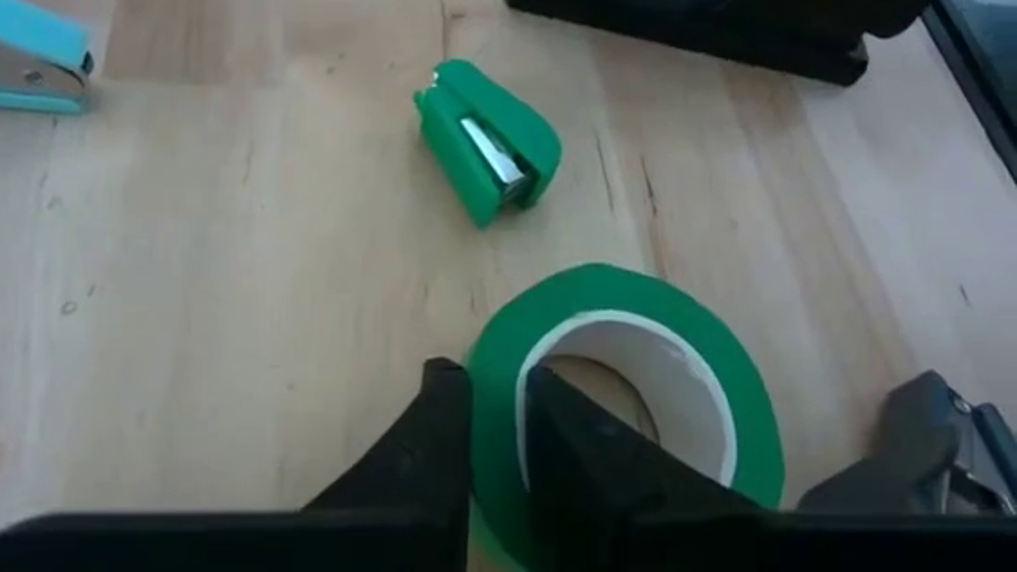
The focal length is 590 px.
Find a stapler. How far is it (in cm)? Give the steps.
Location: (786, 20)
Opposite edges: (568, 21), (913, 21)
Apparent size = 913 - 568 = 345 px
Physical size: about 10.9 cm
Depth = focal length * physical size / apparent size = 590 * 10.9 / 345 = 18.6 cm
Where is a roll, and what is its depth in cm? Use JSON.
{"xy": [606, 316], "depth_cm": 11.6}
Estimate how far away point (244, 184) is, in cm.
14.4
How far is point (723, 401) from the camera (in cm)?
11.3
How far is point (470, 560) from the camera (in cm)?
11.2
